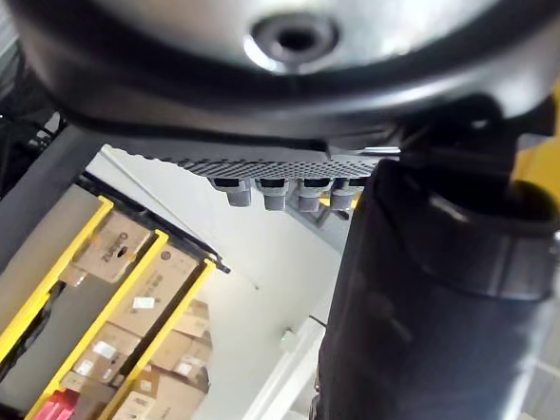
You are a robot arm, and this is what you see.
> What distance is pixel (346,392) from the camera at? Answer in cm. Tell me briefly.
Somewhere near 6.8 centimetres.
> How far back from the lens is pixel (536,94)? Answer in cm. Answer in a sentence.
It's 4.2 centimetres away.
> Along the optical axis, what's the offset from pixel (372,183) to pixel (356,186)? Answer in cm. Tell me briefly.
8.0 centimetres more distance.
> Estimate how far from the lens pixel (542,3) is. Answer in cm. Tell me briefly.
3.8 centimetres.
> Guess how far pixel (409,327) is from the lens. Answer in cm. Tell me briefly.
Maybe 4.9 centimetres.
